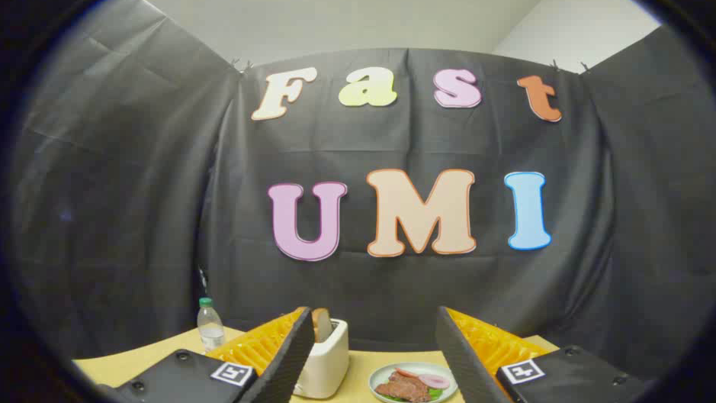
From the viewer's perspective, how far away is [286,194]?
90.9 centimetres

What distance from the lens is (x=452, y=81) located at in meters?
0.895

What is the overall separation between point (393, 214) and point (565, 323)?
0.823 m

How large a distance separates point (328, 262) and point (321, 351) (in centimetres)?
44.1

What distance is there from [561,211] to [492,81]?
0.685 meters

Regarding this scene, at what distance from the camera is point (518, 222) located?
2.328ft

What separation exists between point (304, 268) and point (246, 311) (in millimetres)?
350

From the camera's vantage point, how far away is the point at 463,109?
0.852 m

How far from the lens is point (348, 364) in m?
0.541

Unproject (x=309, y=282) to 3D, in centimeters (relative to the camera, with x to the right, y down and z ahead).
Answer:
(-17.5, 32.0, 81.6)

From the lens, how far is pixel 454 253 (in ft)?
2.425

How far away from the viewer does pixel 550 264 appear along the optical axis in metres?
0.638

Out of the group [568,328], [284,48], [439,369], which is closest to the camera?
[439,369]

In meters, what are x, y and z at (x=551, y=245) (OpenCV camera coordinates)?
(0.661, 0.166, 0.656)

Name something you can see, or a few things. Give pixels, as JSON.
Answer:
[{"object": "water bottle", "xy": [210, 326]}]

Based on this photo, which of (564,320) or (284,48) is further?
(284,48)

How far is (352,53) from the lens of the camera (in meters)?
1.038

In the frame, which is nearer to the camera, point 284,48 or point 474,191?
point 474,191
